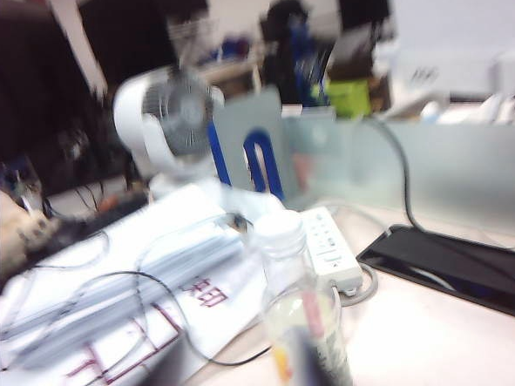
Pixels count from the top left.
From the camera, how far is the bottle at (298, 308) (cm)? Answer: Approx. 29.3 centimeters
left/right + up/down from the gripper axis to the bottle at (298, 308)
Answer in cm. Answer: Right by 1.9 centimeters; down by 15.5 centimeters
